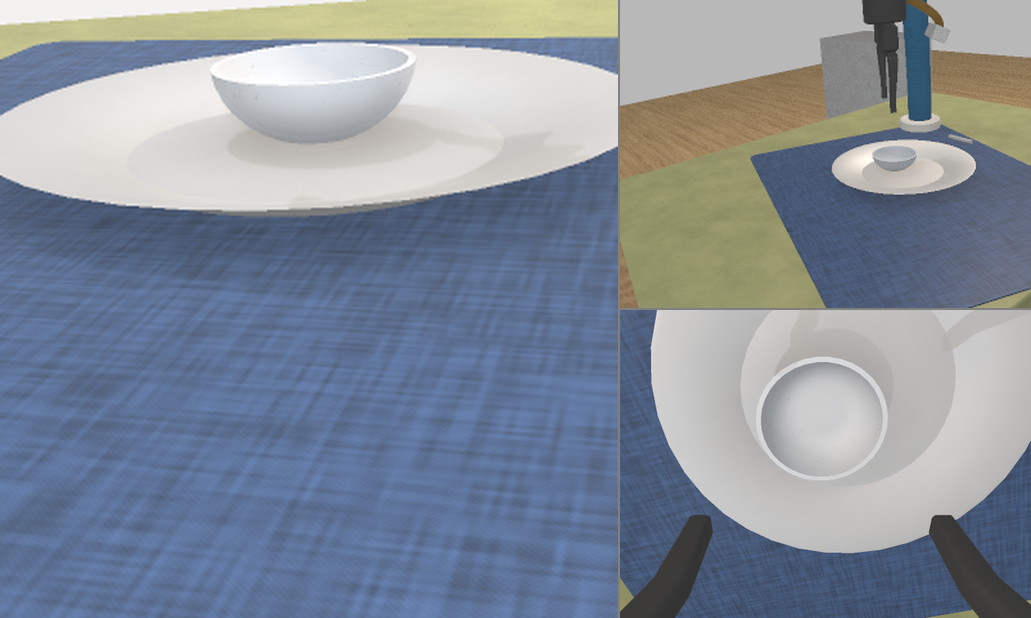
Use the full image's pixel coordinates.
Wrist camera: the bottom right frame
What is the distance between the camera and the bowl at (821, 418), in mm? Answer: Around 224 millimeters
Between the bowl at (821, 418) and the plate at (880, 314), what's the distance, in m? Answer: Around 0.074 meters
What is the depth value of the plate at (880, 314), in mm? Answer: Around 199 millimeters
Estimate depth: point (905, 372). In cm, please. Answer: Around 21.6 centimeters
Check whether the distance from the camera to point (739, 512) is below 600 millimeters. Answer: Yes
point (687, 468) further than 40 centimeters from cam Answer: No
